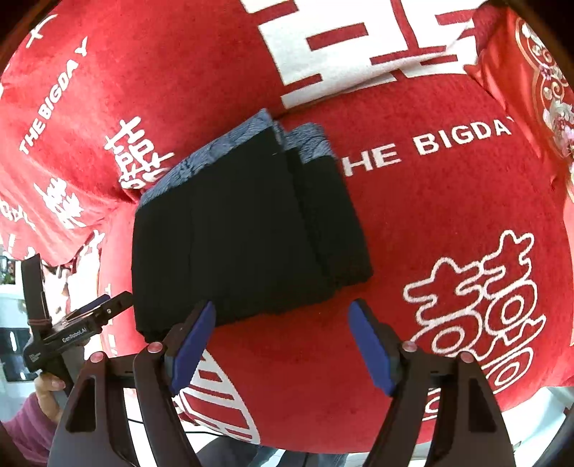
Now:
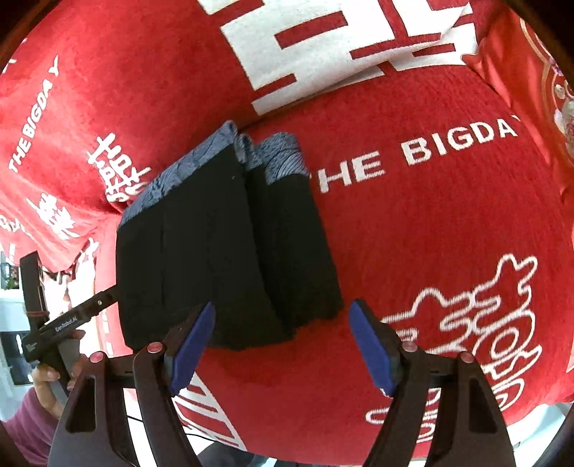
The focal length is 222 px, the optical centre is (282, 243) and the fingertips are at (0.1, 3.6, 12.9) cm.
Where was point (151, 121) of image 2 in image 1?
[181, 107]
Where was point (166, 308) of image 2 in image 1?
[190, 294]
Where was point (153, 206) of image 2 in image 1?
[180, 185]
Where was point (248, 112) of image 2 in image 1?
[276, 105]
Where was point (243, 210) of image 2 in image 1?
[284, 182]
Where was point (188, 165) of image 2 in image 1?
[223, 145]
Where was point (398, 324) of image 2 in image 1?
[419, 290]
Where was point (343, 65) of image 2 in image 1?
[363, 69]
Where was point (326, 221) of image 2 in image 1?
[352, 200]
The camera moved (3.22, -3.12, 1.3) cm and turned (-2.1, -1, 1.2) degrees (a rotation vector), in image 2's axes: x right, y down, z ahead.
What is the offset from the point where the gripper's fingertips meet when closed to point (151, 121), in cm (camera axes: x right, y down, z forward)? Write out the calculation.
Same point in image 1: (181, 107)
Lens distortion: too large to triangulate
Estimated depth ≈ 21.1 cm
Right of the camera ≈ -16.4 cm
Down from the camera ≈ -15.4 cm
Offset = (right, down, depth) - fingertips = (-16.4, -15.4, 21.1) - (0.1, 3.6, 12.9) = (-16.5, -19.0, 8.2) cm
If I closed now, would that point be between the fingertips? no
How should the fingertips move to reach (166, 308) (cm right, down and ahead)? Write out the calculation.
Same point in image 1: (190, 294)
Lens distortion: too large to triangulate
Estimated depth ≈ 19.0 cm
Right of the camera ≈ -11.4 cm
Down from the camera ≈ 6.3 cm
Offset = (right, down, depth) - fingertips = (-11.4, 6.3, 19.0) - (0.1, 3.6, 12.9) = (-11.5, 2.7, 6.1) cm
If I closed now, would that point be between the fingertips? no
